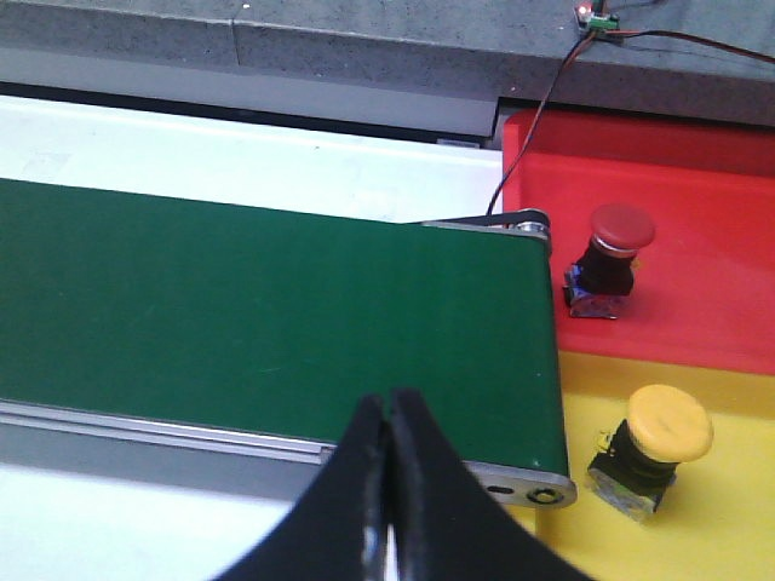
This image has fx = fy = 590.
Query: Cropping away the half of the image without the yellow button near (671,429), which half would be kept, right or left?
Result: right
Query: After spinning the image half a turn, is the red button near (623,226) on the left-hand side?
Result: yes
